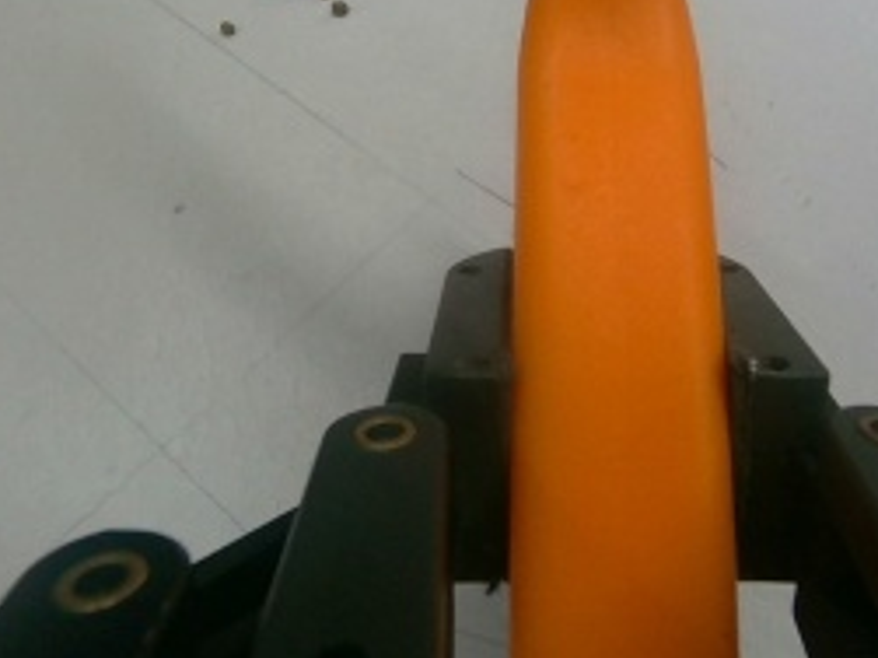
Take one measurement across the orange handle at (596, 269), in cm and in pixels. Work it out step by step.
Real size ≈ 2.3 cm
Opposite edges: (515, 269), (715, 269)
Apparent size = 715 - 515 = 200 px
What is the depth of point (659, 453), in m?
0.077
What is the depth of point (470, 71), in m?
0.237
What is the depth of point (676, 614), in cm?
7.1
